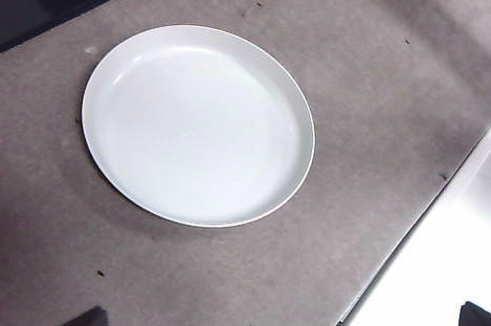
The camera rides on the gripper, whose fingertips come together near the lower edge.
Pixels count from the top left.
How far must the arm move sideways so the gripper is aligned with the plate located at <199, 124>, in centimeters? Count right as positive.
-7.4

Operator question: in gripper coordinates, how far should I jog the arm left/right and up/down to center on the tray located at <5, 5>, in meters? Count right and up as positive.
-0.227, 0.086

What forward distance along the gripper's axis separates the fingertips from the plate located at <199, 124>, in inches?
11.6

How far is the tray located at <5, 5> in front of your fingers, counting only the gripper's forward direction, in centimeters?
31.2

